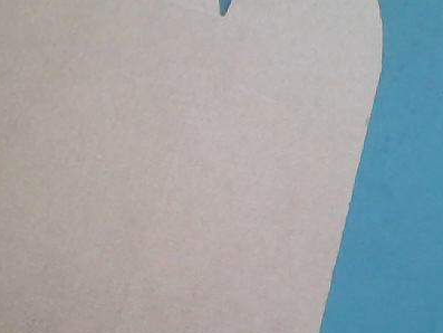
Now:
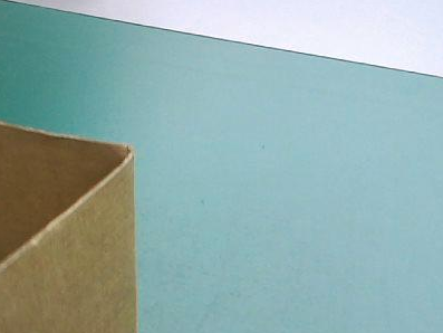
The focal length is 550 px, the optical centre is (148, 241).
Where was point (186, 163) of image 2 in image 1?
out of view
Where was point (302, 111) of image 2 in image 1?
out of view
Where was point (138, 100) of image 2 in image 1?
out of view
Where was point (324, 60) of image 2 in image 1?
out of view
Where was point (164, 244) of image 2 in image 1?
out of view
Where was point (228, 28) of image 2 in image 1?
out of view
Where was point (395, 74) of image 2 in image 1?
out of view
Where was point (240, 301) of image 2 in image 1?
out of view
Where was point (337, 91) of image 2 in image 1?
out of view
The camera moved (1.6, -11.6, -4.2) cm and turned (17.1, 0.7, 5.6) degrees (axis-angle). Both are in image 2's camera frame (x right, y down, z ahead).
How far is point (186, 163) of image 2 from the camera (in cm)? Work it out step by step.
Match in image 1: out of view, so can't triangulate
Estimated depth ~ 49.5 cm
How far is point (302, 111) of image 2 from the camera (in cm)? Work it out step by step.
Match in image 1: out of view, so can't triangulate
Estimated depth ~ 53.9 cm
